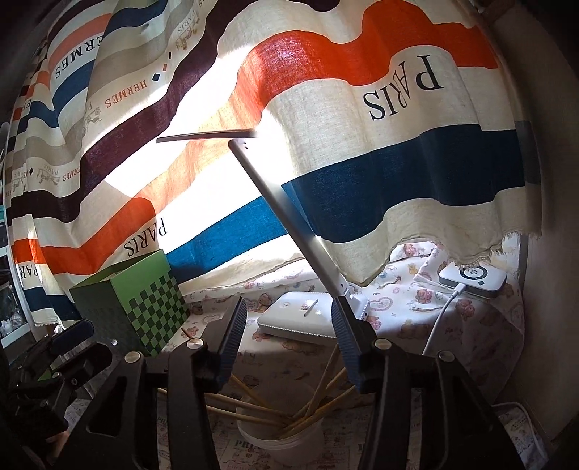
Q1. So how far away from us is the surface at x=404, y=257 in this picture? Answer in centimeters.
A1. 32.4 cm

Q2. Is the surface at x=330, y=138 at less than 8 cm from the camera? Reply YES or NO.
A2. NO

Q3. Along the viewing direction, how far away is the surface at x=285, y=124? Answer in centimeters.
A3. 17.4 cm

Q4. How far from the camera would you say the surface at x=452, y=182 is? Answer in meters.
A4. 0.139 m

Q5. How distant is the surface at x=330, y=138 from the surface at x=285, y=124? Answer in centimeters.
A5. 4.2 cm

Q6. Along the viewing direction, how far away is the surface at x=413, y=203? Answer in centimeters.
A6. 22.2 cm

